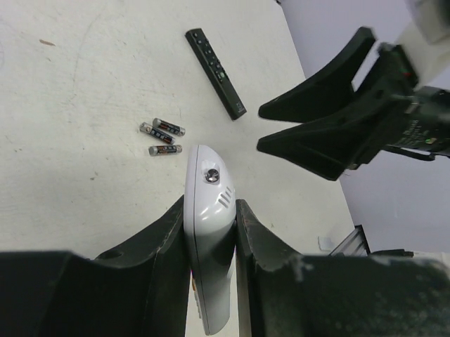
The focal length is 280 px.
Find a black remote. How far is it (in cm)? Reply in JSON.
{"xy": [197, 40], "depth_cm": 41.4}
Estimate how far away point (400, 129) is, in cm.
21.6
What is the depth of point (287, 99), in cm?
27.1
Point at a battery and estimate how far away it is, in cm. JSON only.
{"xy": [174, 129], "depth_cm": 33.0}
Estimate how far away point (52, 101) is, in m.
0.238
